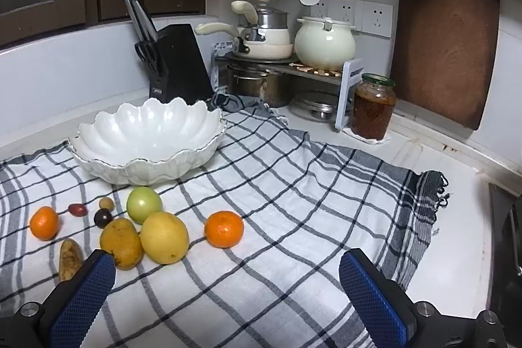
**What distance is there between the checked cloth at (218, 344) and the knife block at (184, 77)? A rough figure will do.**
582 mm.

**I'm wondering whether the tangerine at (223, 229) is less wide than 21 mm. (Y/N)**
N.

**What's the distance to the checked cloth at (218, 344) from the camera position? A rough figure will do.**
219 mm.

